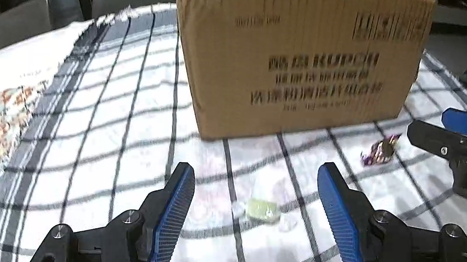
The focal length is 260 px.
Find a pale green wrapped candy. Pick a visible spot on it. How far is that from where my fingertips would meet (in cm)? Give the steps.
Where the fingertips would meet: pixel (255, 168), depth ≈ 13.1 cm
Pale green wrapped candy: pixel (262, 210), depth ≈ 19.5 cm
Ahead = object depth - fingertip depth = 19.5 - 13.1 = 6.4 cm
Right of the fingertips ≈ 0.5 cm
Down from the fingertips ≈ 5.3 cm
Distance = √(ahead² + right² + down²) = √(6.4² + 0.5² + 5.3²) = 8.3 cm
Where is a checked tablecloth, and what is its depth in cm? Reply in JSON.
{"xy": [112, 110], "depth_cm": 30.0}
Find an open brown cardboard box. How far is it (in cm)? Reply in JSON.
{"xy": [300, 43], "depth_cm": 19.7}
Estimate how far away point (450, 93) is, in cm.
31.9
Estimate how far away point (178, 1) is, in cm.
16.8
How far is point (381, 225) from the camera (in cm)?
7.2
